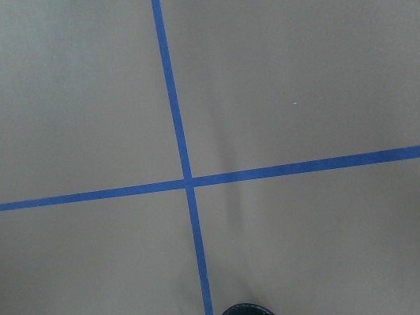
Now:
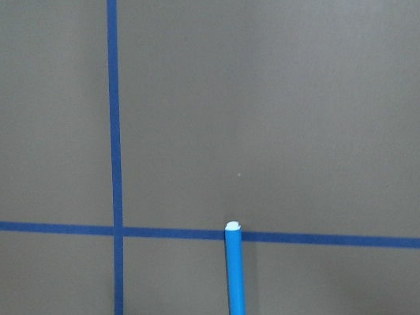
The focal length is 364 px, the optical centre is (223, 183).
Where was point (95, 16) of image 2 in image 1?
out of view
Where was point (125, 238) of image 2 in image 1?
[195, 188]
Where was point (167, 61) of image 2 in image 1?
[206, 8]
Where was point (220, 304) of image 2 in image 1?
[296, 240]
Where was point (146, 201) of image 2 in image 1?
[208, 149]
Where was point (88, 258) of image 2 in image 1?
[167, 213]
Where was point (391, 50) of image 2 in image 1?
out of view
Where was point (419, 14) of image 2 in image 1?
out of view
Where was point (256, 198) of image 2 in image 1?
[314, 124]
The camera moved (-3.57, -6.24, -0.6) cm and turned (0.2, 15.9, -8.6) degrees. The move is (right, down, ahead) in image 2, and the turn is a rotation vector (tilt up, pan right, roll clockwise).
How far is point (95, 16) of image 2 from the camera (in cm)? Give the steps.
Same point in image 1: out of view, so can't triangulate
Estimated depth ≈ 36.1 cm
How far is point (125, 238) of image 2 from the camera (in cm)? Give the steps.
Same point in image 1: (195, 188)
Lens distortion: small
With the camera's turn undone = (195, 188) rotated by (-0.2, -15.9, 8.6) degrees = (88, 177)
Disparity in y = 177 - 238 = -61 px
Pixels from centre = 177 - 183 = -6 px
Depth = (focal length * move down - pixels from centre * move ahead) / disparity = (364 * (-6.24) - (-6) * (-0.6)) / (-61) = (-2271.36 - 3.6) / (-61) = -2274.96 / (-61) = 37.3 cm
